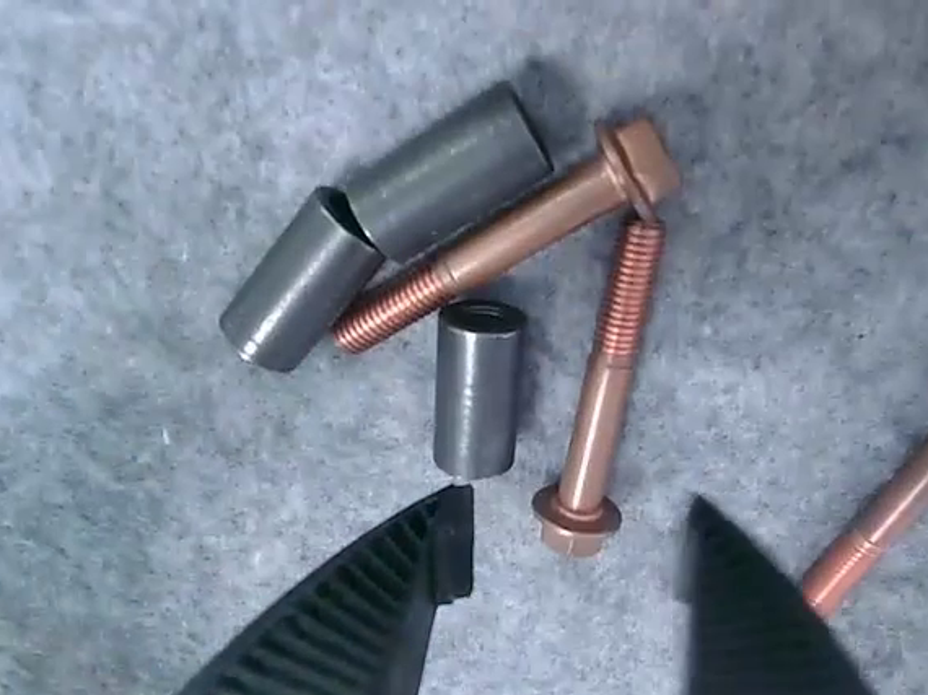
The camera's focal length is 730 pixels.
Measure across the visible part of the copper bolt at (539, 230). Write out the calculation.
True size ≈ 6.2 cm
Endpoints: (400, 330), (662, 144)
Apparent size = √((662 - 400)² + (330 - 144)²) = 321 px
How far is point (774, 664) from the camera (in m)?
0.089
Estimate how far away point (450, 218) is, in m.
0.131
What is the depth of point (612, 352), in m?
0.149
